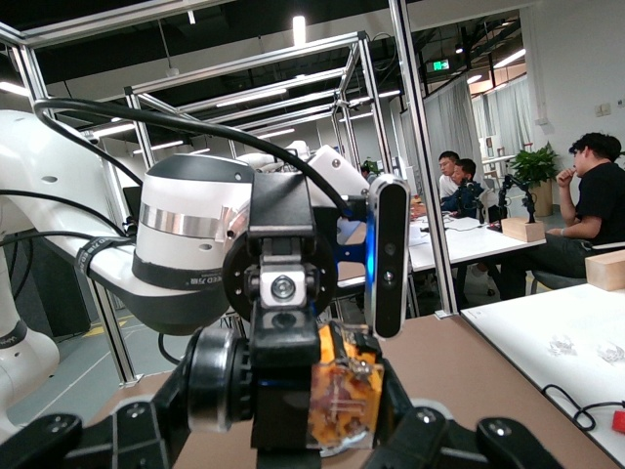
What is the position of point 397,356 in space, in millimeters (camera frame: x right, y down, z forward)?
(242, 350, 1099)

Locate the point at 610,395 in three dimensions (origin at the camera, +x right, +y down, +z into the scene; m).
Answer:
(0.618, 0.332, 0.783)

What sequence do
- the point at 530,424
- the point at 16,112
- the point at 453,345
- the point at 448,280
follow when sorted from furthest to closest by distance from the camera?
the point at 448,280
the point at 453,345
the point at 530,424
the point at 16,112

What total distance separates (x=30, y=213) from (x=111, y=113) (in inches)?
9.42

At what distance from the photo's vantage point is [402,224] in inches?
8.95

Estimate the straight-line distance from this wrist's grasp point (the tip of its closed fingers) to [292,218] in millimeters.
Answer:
68

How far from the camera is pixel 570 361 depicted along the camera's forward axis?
92.0 centimetres

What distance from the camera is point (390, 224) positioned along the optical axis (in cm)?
22.6

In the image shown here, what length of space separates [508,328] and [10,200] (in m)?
1.21

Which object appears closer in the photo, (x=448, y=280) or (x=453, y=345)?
(x=453, y=345)

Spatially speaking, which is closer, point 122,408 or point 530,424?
point 122,408

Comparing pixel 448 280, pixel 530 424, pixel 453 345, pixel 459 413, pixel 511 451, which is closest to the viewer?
pixel 511 451

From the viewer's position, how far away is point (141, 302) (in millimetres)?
282

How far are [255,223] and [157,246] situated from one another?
0.14 metres

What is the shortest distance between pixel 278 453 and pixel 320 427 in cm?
1.7

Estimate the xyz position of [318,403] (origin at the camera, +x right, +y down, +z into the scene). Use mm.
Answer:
(1, 54, 122)

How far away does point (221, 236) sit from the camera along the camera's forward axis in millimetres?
266

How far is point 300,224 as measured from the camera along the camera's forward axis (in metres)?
0.17

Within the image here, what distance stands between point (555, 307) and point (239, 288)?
1.31 metres

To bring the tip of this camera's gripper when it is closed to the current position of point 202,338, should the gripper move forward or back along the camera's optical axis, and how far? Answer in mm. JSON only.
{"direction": "back", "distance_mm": 36}

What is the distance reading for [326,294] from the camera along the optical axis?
0.683 feet

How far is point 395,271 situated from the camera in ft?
0.75

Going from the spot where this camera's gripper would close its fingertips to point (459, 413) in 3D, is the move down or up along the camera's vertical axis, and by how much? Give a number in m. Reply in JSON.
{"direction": "down", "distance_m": 0.324}

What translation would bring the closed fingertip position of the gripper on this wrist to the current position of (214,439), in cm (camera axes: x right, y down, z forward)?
(-23.0, 42.5, 73.2)

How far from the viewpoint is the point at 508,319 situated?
3.887 ft

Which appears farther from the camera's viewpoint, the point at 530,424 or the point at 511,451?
the point at 530,424

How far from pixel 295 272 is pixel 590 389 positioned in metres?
0.95
